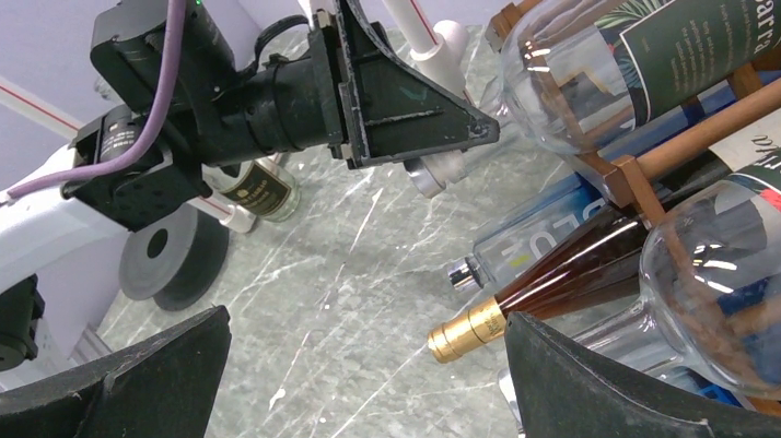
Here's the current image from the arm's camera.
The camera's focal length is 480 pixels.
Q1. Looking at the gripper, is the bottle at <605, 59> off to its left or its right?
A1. Right for the bottle at <605, 59>.

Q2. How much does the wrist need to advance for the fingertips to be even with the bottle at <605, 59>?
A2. I'd say 15 centimetres.

